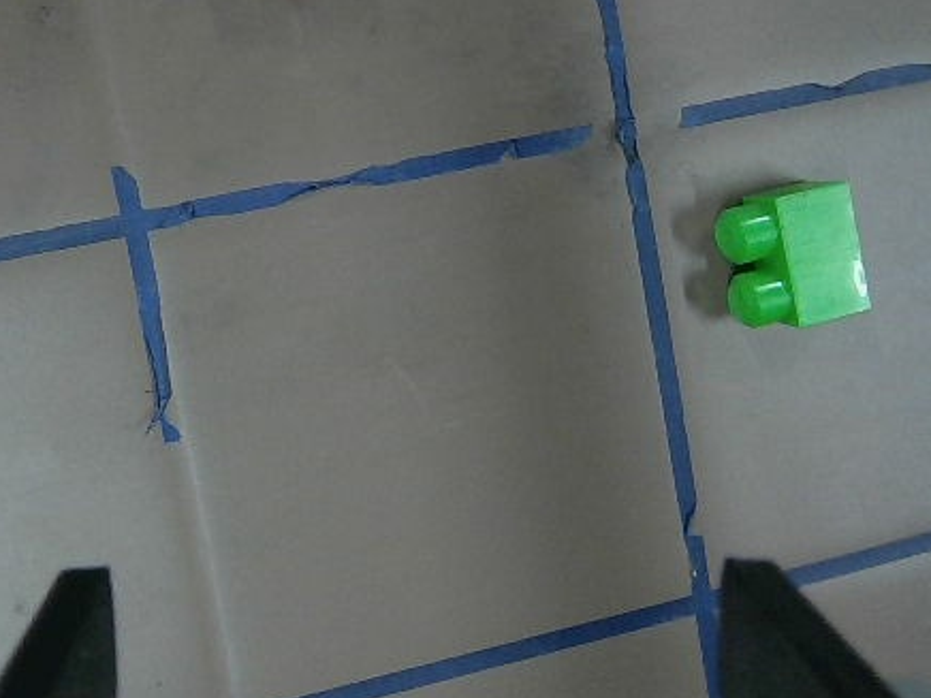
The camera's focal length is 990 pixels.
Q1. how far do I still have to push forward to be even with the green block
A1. About 0.303m along the axis.

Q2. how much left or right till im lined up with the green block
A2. Just about 0.196m right.

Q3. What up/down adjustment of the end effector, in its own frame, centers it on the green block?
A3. Looks like 0.019m up.

